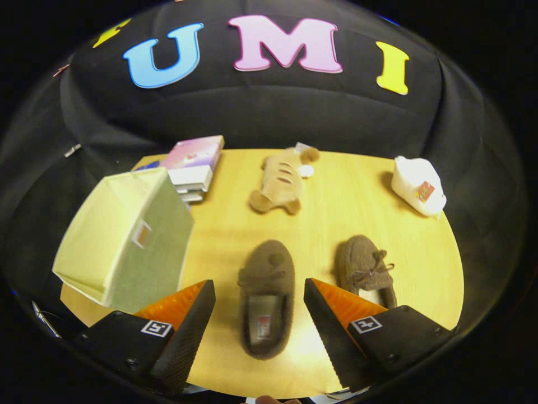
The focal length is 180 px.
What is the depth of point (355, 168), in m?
0.521
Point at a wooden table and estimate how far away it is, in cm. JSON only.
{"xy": [346, 191], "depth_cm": 45.6}
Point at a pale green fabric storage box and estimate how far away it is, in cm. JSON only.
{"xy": [126, 242], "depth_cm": 19.3}
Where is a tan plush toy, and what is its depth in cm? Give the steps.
Pixel: (283, 180)
Edges: (263, 172), (302, 186)
Size in the image = √((302 − 263)² + (186 − 172)²) = 41 px
True size ≈ 10.0 cm
Depth = focal length × true size / size in the image = 180 × 10.0 / 41 = 43.9 cm
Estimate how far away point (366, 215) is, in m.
0.394
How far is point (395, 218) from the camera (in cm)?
37.7
